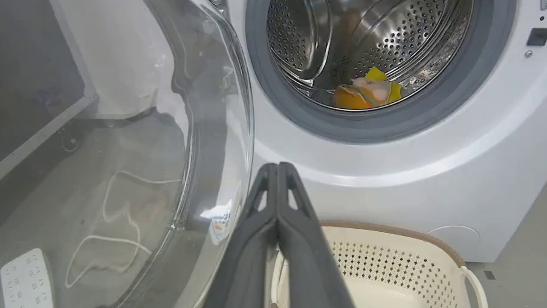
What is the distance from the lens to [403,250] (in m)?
0.548

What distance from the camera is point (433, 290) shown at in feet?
1.747

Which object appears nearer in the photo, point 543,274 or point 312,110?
point 312,110

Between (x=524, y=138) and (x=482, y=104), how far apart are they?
0.081 metres

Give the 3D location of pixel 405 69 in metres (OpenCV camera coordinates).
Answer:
(0.307, -0.195, 0.678)

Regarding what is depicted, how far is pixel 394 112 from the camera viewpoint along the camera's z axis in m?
0.484

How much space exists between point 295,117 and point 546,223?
0.710 m

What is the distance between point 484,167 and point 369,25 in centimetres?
42.3

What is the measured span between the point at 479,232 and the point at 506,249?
19.0 centimetres

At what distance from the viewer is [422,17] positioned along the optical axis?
2.104 ft

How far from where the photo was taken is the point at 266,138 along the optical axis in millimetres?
505

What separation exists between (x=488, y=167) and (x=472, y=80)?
152mm

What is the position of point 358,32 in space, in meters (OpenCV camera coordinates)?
(0.207, -0.300, 0.722)

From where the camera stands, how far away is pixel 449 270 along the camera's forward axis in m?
0.491

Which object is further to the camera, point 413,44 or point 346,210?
point 413,44

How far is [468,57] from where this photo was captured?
0.401 m

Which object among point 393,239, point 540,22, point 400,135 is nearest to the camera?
point 540,22

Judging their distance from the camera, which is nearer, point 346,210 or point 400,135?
point 400,135

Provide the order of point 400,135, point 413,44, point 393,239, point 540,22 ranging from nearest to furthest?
point 540,22 → point 400,135 → point 393,239 → point 413,44

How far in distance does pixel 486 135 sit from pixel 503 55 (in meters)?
0.123

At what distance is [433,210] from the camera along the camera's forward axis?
1.727 ft

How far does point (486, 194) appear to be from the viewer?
1.600ft

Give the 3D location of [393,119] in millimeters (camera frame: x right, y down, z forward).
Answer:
(192, -55, 470)
